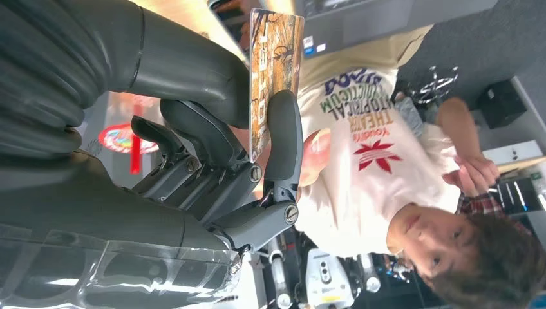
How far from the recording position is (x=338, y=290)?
1740 millimetres

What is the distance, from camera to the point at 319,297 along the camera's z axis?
1711 millimetres

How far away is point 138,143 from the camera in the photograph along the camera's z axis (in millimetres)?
400

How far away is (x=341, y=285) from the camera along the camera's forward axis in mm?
1753

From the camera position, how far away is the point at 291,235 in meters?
2.044

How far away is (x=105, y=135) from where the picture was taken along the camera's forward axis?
1.254 feet

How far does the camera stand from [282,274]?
1.848 metres

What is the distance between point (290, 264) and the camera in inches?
76.13
